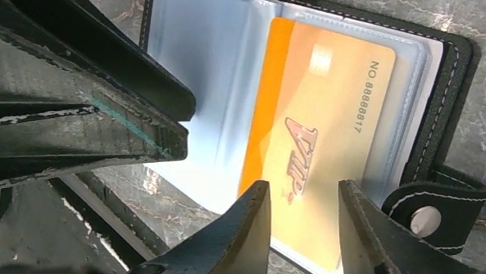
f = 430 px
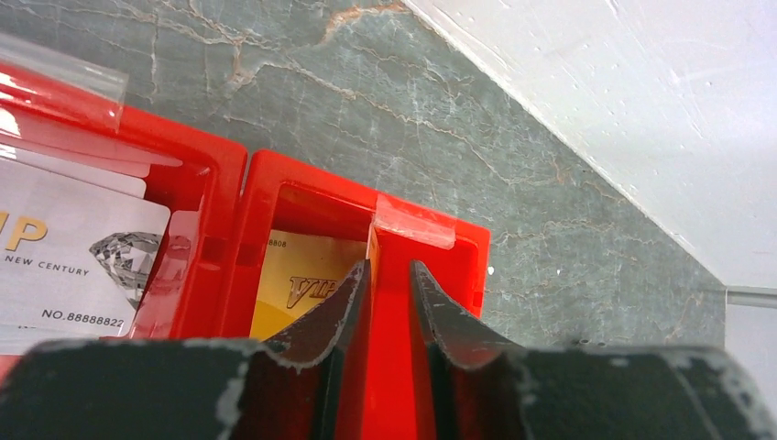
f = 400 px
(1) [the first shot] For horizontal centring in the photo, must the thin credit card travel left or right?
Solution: Left.
